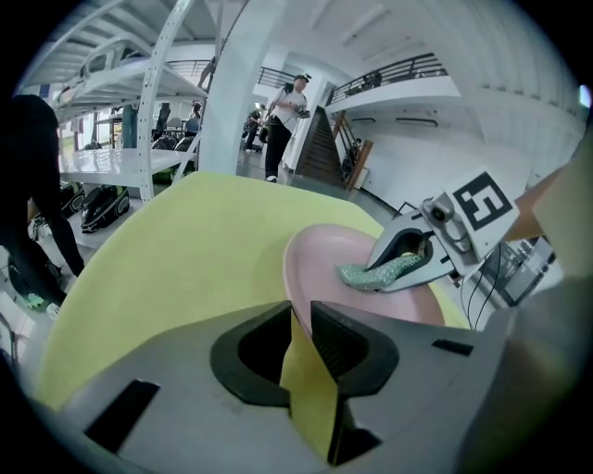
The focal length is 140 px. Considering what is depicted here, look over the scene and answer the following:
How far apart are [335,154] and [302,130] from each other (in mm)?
1730

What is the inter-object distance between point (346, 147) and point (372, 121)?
5.033 ft

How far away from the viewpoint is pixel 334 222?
0.371m

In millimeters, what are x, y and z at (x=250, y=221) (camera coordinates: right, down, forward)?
(-92, -25, 252)

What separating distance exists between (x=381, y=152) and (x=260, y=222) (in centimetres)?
474.0

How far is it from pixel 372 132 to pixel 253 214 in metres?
5.286

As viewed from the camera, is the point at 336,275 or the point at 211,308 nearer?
the point at 211,308

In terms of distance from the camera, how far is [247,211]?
27.6 centimetres

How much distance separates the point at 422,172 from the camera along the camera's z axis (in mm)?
2489

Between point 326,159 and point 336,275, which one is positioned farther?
point 326,159

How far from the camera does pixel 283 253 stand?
21.5 centimetres

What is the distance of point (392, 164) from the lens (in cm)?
319.7

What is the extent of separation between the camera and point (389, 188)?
3327mm

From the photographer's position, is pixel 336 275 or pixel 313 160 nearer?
pixel 336 275

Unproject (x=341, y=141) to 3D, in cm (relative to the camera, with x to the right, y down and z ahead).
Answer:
(128.9, -293.7, 379.7)

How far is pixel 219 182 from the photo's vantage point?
343 mm

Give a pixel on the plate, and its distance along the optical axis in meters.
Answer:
(324, 264), 0.203 meters

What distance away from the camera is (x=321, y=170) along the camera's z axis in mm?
3120
